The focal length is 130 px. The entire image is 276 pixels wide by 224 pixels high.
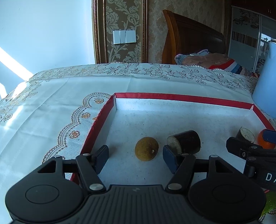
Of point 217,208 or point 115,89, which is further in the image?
point 115,89

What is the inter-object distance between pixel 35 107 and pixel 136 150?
27.3 centimetres

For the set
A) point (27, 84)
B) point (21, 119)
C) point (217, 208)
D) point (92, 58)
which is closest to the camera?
point (217, 208)

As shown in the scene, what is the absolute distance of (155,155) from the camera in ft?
0.50

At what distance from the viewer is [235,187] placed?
0.157 ft

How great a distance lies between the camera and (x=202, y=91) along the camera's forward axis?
0.33 m

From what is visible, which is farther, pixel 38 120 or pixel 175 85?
pixel 175 85

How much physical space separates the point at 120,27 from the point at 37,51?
523 millimetres

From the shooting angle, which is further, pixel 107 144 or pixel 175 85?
pixel 175 85

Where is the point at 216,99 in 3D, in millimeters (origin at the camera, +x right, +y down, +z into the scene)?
(155, -25, 229)

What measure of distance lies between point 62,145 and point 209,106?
0.874 ft

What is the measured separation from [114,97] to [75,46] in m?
0.62

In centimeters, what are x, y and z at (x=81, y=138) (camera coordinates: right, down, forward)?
(-8.7, 4.0, 18.9)

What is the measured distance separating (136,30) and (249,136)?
0.89 m

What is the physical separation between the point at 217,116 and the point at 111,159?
21.2 cm

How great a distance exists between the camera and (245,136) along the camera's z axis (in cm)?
14.6

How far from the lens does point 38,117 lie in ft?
0.74

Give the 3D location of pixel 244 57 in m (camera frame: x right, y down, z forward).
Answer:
(2.617, -1.359, 2.318)

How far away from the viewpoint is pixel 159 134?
19.7cm

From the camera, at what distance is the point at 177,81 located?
1.238 feet

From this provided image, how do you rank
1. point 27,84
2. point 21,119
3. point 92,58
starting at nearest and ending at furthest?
point 21,119 < point 27,84 < point 92,58

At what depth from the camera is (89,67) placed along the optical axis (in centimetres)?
47.6

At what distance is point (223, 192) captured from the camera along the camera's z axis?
0.05 m
